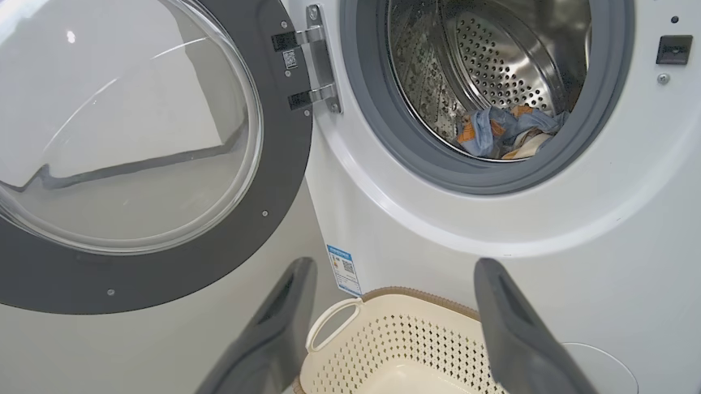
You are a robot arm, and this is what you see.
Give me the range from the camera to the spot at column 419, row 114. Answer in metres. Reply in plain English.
Close to 0.573 meters.
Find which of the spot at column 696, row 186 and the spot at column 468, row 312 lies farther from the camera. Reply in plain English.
The spot at column 468, row 312 sits farther back.
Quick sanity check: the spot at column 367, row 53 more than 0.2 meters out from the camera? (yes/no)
yes
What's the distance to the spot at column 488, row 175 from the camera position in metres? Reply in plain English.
0.446 meters or so.
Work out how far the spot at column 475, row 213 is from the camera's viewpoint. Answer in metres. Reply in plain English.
Depth: 0.484 meters.
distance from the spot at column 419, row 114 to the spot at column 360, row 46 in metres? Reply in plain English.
Around 0.133 meters.
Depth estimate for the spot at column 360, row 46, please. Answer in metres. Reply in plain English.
About 0.497 meters from the camera.
